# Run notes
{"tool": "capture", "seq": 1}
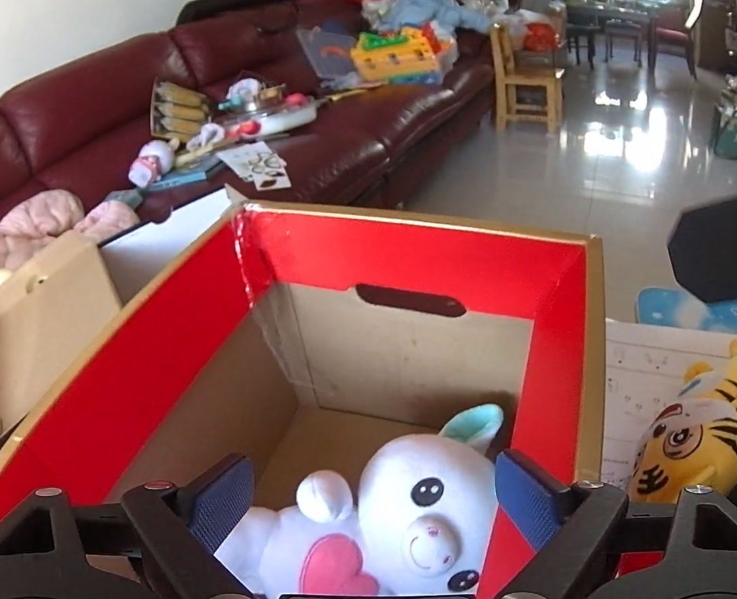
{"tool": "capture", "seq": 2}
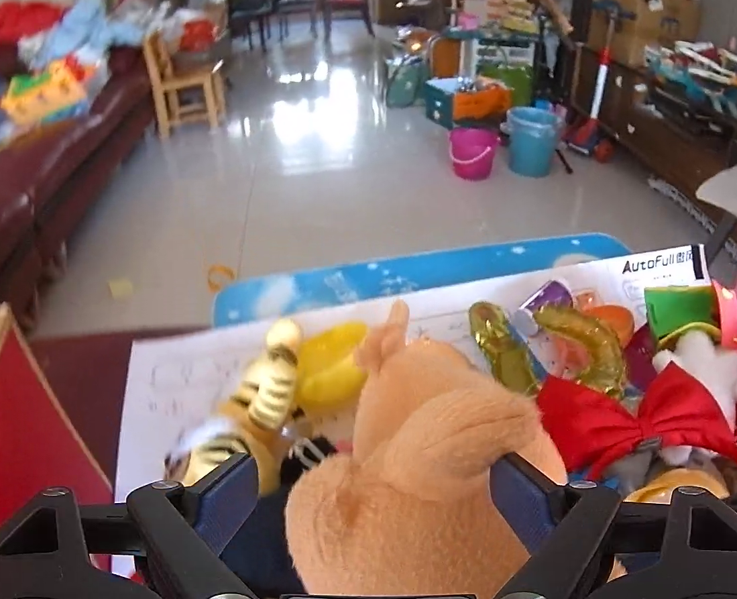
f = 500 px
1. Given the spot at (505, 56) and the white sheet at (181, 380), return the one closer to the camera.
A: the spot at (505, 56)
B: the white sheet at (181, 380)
B: the white sheet at (181, 380)
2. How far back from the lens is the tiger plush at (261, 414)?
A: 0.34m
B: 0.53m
A: 0.34m
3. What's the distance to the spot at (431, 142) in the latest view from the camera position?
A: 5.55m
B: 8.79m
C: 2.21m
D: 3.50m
C: 2.21m
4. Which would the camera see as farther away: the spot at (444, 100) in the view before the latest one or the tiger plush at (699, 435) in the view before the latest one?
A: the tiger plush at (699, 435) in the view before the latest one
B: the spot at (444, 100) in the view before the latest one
B: the spot at (444, 100) in the view before the latest one
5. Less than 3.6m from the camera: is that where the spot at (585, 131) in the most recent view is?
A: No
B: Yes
B: Yes
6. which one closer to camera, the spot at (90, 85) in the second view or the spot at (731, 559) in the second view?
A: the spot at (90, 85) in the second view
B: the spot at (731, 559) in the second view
B: the spot at (731, 559) in the second view
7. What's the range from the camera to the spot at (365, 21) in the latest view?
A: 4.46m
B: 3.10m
A: 4.46m
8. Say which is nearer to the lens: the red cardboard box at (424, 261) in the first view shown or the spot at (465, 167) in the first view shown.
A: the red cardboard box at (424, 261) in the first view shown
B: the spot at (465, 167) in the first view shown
A: the red cardboard box at (424, 261) in the first view shown
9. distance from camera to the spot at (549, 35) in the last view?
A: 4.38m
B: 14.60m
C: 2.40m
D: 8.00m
C: 2.40m
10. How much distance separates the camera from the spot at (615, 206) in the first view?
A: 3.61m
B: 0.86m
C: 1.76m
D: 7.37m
C: 1.76m
